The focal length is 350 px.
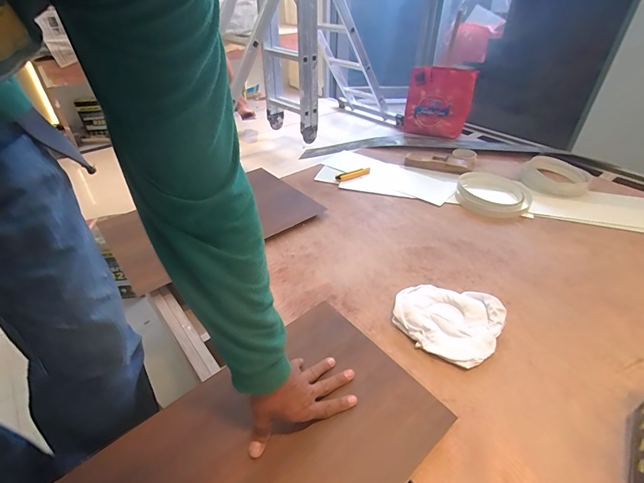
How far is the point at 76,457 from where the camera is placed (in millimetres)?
575

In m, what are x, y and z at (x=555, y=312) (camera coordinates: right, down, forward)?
(0.481, 0.147, 0.714)

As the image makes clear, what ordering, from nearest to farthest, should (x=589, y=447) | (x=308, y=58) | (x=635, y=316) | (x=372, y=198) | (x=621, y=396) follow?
(x=589, y=447), (x=621, y=396), (x=635, y=316), (x=372, y=198), (x=308, y=58)

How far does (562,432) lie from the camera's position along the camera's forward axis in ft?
1.768

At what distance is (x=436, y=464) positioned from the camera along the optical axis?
49.6 centimetres

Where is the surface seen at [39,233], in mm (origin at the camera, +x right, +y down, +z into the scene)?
(-332, -9, 408)

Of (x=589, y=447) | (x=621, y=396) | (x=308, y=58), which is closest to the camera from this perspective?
(x=589, y=447)

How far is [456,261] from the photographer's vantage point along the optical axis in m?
0.854

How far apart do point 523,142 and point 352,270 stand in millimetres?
1012

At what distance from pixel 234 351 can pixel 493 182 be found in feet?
3.348

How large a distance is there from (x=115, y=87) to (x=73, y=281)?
332 mm

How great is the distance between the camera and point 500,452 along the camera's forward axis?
510mm

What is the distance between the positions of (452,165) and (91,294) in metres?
1.108

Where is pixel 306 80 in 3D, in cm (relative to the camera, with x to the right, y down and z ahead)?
(-8.2, -84.5, 182.5)

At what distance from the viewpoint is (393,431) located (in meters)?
0.530

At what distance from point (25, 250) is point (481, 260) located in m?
0.856

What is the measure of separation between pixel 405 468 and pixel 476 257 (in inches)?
20.77

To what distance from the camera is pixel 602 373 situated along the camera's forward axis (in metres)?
0.618

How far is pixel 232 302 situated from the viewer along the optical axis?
0.350m

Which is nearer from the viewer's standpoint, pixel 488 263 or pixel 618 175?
pixel 488 263

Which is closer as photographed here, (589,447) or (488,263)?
(589,447)

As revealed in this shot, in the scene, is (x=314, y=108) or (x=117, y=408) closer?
(x=117, y=408)

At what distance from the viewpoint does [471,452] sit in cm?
51.2
